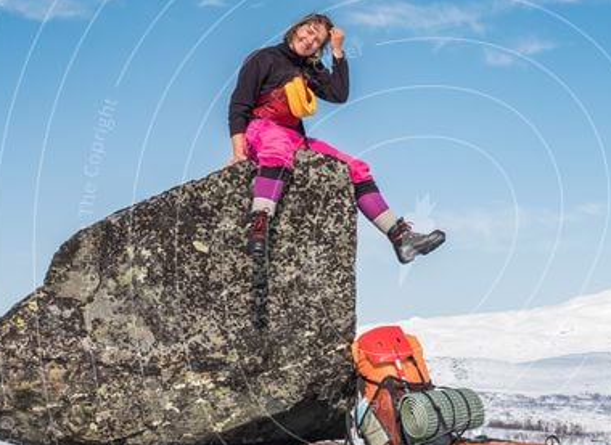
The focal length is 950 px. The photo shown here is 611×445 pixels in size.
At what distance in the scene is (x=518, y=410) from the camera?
173ft

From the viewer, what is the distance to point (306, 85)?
50.2 feet

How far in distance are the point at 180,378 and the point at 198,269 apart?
173 centimetres

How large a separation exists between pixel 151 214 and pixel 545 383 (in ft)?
212

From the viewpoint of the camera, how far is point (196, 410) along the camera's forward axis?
595 inches

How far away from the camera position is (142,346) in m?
15.1

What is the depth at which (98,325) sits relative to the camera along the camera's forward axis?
1519 centimetres

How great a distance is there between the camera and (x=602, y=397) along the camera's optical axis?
197 ft

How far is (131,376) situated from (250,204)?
3259 millimetres

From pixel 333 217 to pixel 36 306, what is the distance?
4792 mm

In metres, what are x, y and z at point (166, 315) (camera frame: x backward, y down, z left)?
(-15.13, 1.46, 2.15)

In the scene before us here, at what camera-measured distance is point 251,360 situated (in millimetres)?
14937

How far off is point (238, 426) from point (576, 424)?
30088 millimetres

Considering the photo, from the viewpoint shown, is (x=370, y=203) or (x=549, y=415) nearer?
(x=370, y=203)

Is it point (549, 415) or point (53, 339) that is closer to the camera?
point (53, 339)

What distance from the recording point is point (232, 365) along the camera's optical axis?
1496 cm

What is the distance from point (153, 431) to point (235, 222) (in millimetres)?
3559

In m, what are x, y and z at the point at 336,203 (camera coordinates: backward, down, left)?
(-15.18, -0.30, -0.50)

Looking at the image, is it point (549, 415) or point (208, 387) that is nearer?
point (208, 387)

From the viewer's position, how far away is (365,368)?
47.6 ft

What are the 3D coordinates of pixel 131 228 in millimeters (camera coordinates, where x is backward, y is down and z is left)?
(-15358, 115, 2711)
